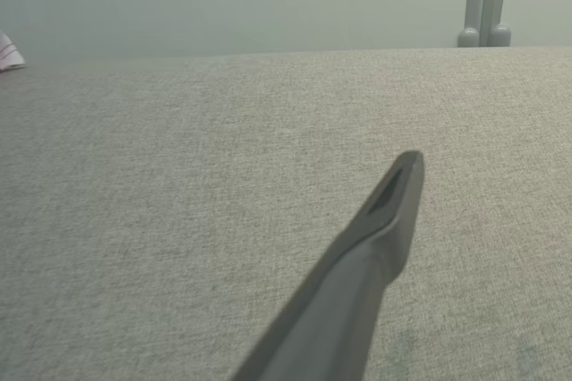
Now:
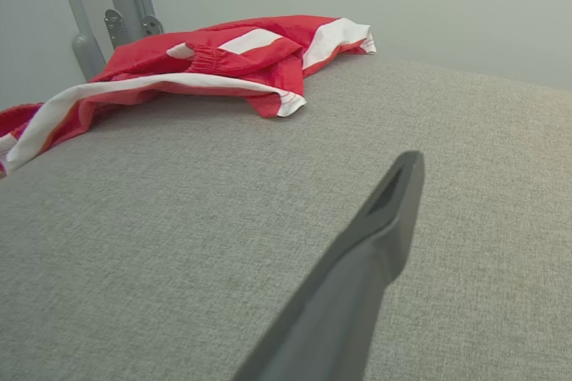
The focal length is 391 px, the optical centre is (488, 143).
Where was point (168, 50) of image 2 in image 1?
out of view
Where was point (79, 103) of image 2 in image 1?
out of view
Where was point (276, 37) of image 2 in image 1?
out of view
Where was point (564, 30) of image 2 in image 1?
out of view
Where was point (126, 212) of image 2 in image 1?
out of view
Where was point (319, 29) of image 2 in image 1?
out of view
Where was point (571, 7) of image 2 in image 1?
out of view
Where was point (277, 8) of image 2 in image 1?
out of view
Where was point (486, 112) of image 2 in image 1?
[188, 141]
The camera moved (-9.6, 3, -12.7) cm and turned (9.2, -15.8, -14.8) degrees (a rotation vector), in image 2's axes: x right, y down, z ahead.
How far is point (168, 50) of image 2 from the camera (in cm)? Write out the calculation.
Match in image 1: out of view, so can't triangulate
Estimated depth ≈ 29.1 cm
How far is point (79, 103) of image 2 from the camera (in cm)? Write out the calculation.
Match in image 1: out of view, so can't triangulate
Estimated depth ≈ 26.3 cm
